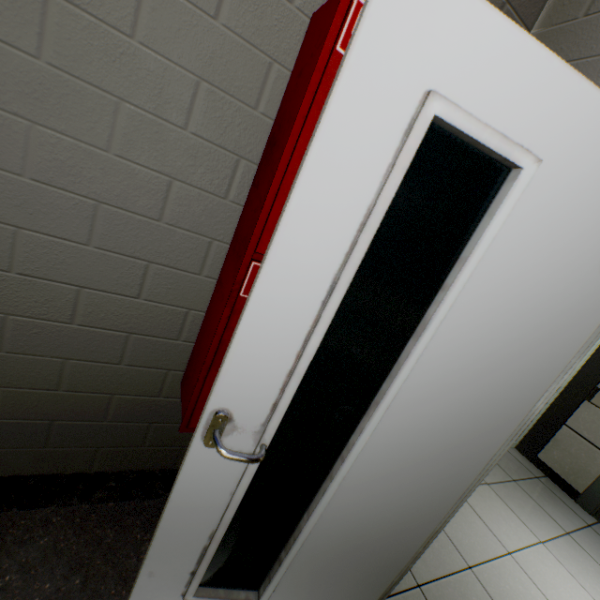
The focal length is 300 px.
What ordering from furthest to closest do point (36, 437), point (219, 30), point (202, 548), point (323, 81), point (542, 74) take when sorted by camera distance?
point (36, 437) > point (202, 548) > point (219, 30) > point (323, 81) > point (542, 74)

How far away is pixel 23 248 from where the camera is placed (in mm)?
1021

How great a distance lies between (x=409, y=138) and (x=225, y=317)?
790mm

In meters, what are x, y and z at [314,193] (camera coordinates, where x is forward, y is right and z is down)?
(0.65, 0.03, -0.23)

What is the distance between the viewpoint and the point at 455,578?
1.82 m

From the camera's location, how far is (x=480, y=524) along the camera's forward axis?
7.58 ft

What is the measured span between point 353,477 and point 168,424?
3.42 ft

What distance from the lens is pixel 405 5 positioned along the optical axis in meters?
0.55

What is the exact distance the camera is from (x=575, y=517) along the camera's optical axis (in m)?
2.91

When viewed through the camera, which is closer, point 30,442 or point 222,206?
point 222,206

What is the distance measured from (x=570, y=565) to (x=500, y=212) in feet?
10.5

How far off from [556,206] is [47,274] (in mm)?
1576

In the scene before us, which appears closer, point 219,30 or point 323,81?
point 323,81

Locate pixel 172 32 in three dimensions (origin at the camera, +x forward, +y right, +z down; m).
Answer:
(0.92, -0.39, -0.82)

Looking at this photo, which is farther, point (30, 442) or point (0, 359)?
point (30, 442)

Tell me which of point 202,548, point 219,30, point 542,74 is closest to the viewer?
point 542,74

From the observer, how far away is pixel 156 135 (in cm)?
102

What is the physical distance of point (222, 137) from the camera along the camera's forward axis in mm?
1087

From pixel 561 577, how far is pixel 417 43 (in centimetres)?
340

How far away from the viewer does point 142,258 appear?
1.17 meters

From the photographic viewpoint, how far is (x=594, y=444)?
3166 mm

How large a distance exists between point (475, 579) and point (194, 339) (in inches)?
89.4

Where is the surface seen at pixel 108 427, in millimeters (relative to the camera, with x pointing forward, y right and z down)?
(1445, -924, 617)
